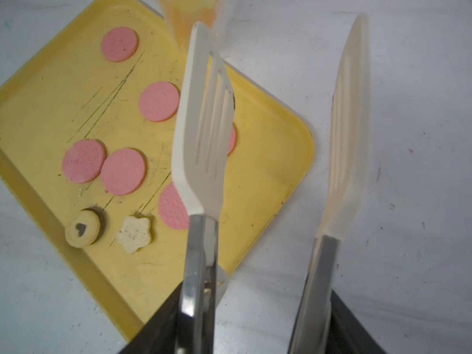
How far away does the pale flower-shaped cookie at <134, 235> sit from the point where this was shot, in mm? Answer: Around 173 mm.
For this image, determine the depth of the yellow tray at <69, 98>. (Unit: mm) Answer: The depth is 217 mm.
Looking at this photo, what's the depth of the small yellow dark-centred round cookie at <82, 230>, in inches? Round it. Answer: That's 7 in.
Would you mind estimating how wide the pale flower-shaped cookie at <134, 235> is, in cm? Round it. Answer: Something like 3 cm.
